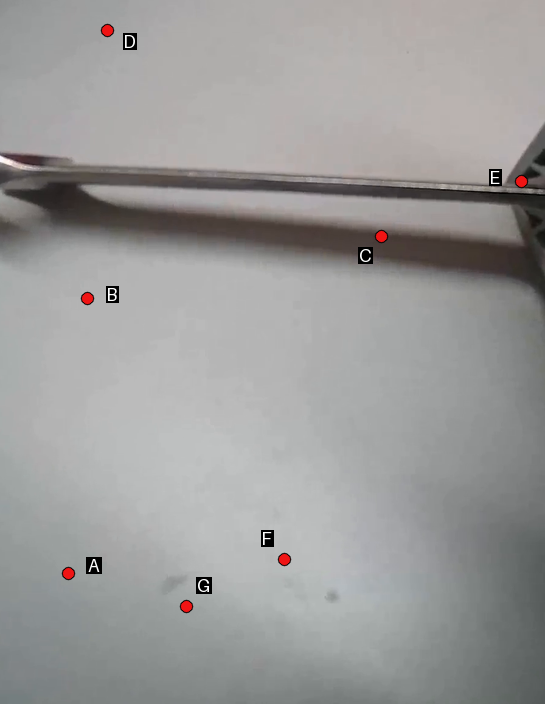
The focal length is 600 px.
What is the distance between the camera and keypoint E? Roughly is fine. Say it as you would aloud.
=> Four inches.
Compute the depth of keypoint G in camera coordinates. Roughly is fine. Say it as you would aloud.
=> Three inches.
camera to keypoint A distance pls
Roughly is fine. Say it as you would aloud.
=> Three inches.
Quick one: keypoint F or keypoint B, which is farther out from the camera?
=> Keypoint B.
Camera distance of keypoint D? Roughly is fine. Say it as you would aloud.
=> Six inches.
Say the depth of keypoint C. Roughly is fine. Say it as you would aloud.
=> Four inches.
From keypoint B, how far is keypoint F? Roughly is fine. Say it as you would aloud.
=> Two inches.
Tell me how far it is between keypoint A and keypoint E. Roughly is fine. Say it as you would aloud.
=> Four inches.
